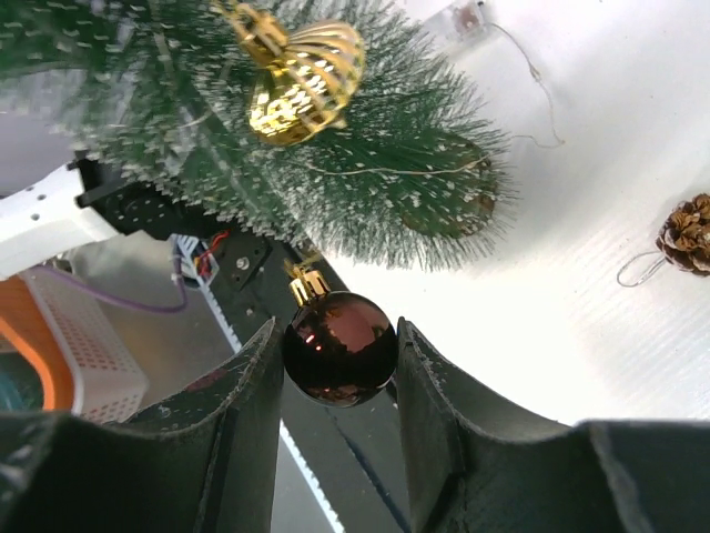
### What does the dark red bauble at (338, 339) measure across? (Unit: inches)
approximately 1.4 inches

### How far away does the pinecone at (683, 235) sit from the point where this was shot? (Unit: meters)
approximately 0.226 meters

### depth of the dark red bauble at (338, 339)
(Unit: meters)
approximately 0.126 meters

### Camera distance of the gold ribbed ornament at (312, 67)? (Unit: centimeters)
approximately 12.3 centimeters

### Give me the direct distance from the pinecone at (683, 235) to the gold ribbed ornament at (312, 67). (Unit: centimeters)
approximately 21.6 centimeters

